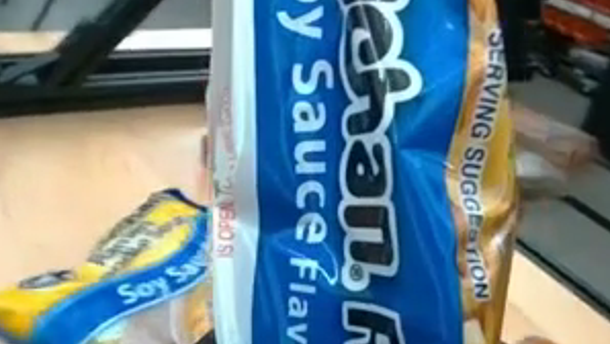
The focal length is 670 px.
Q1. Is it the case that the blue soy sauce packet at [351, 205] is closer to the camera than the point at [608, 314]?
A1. yes

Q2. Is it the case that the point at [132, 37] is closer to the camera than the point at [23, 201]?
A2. no

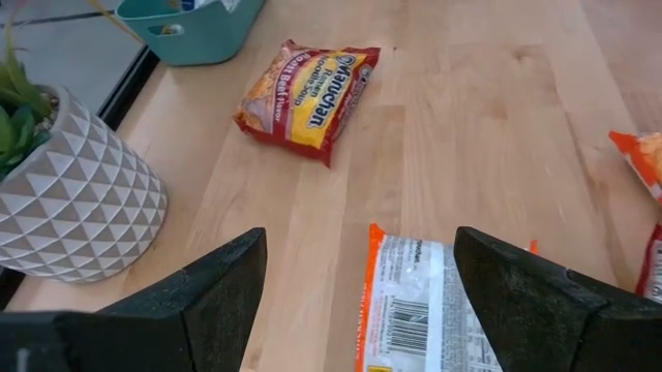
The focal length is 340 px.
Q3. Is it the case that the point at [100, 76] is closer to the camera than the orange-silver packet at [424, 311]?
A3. no

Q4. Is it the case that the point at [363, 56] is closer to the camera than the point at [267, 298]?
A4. no

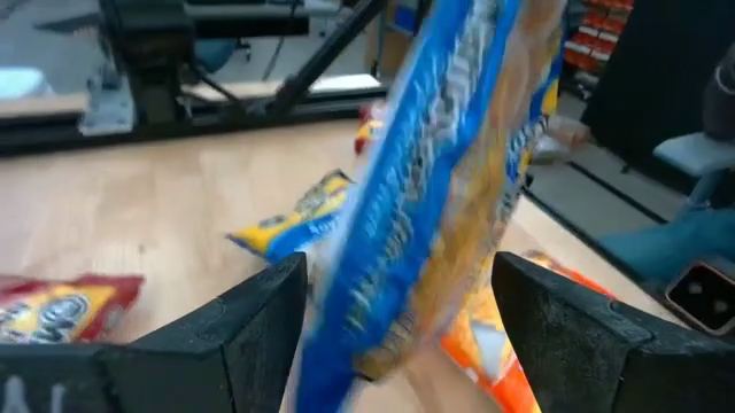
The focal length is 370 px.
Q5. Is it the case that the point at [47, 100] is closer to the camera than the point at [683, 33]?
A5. yes

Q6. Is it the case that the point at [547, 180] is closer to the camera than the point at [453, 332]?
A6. no

